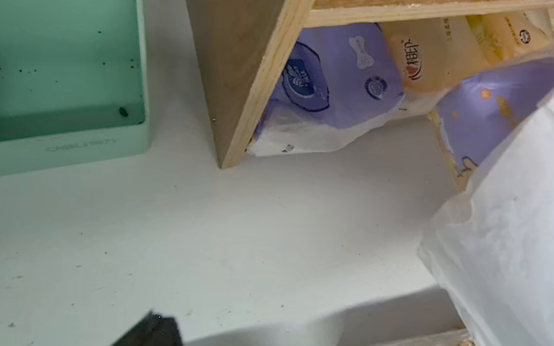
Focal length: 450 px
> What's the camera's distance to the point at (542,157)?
0.143 m.
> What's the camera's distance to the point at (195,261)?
0.304 m.
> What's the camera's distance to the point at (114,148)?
0.295 m.
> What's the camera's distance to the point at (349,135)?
0.284 m.
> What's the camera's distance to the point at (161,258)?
0.301 m.
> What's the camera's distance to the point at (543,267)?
0.144 m.
